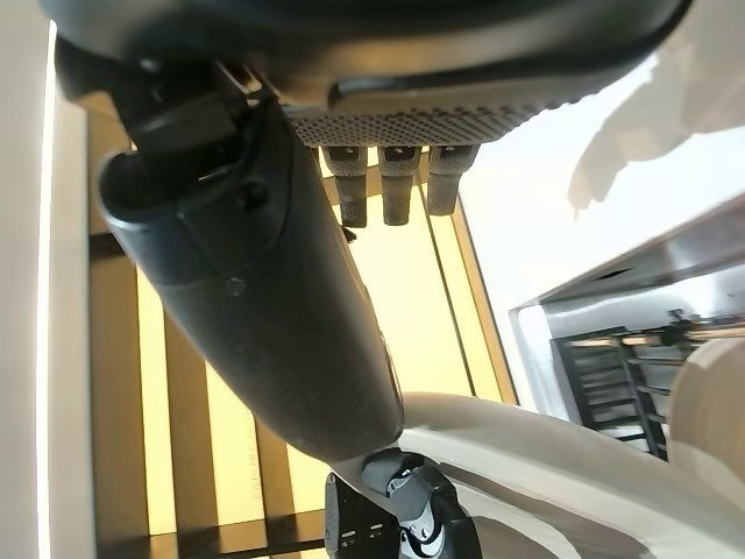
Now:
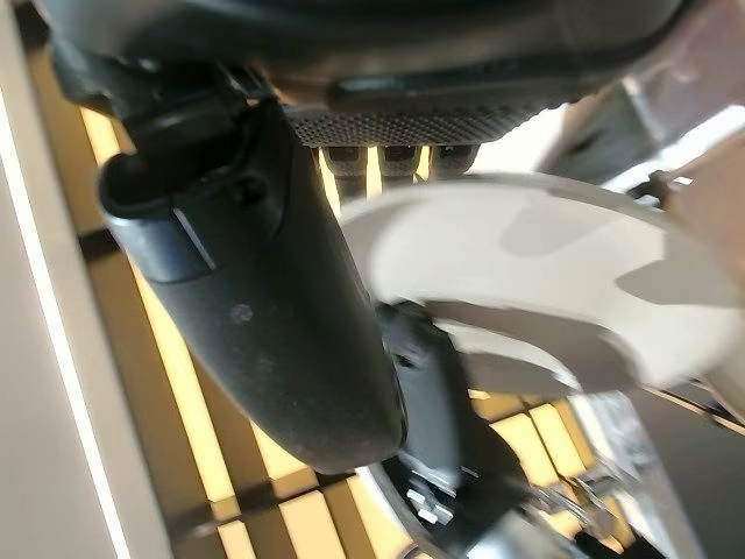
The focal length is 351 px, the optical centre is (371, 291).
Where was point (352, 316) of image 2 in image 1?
on the gripper
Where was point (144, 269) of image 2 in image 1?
on the gripper
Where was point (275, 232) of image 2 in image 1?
on the gripper
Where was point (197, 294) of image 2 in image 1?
on the gripper
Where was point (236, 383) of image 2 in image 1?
on the gripper
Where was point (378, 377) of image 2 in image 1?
on the gripper
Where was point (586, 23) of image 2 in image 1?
on the gripper
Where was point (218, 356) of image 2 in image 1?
on the gripper
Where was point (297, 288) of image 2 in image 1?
on the gripper
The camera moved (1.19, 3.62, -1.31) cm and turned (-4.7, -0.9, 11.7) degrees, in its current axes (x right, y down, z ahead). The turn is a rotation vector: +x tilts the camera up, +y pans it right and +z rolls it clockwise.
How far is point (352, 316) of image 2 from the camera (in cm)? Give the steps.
Match in image 1: it moves with the camera, so can't triangulate
Depth by eye ≈ 7.0 cm
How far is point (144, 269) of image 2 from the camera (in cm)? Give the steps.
Match in image 1: it moves with the camera, so can't triangulate
Depth by eye ≈ 5.5 cm
